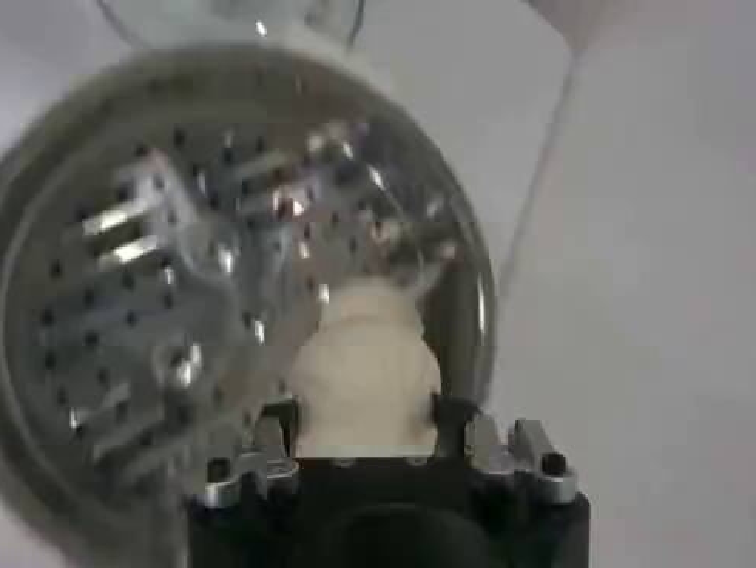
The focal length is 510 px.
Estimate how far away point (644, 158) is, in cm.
55.2
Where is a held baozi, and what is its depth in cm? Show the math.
Position in the image: (364, 371)
Edges: (292, 368), (438, 368)
Span in pixels = 438 - 292 = 146 px
Physical span ≈ 6.0 cm
Depth = focal length · physical span / span in pixels = 510 · 6.0 / 146 = 21.0 cm
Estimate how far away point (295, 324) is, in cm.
36.2
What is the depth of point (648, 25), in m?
0.599
